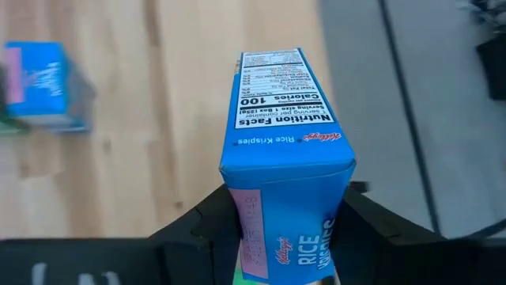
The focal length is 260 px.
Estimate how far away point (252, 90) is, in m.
0.110
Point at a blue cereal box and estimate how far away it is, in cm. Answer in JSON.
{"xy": [285, 158], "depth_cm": 7.3}
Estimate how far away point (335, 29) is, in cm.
155.0
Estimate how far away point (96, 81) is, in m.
0.355
